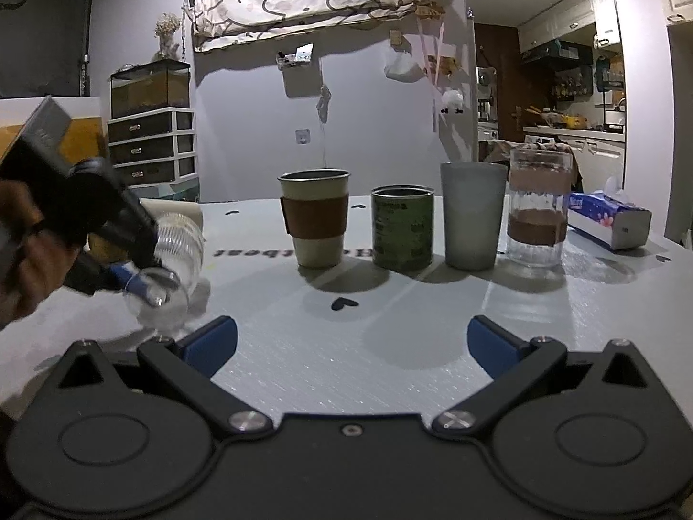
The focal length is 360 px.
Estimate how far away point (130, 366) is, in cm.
7.5
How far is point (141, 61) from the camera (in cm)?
126.4
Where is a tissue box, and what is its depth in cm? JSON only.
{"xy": [619, 225], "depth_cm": 37.7}
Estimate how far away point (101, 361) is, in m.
0.066
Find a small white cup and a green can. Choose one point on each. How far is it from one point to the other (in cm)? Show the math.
Small white cup: at (319, 184), depth ≈ 36.9 cm
Green can: at (401, 210), depth ≈ 37.0 cm
Difference in the image plane ≈ 9.0 cm
Depth difference = 37.0 - 36.9 = 0.1 cm
Distance = √(difference in the image plane² + depth difference²) = √(9.0² + 0.1²) = 9.0 cm
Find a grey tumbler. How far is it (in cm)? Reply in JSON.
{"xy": [473, 186], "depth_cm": 34.6}
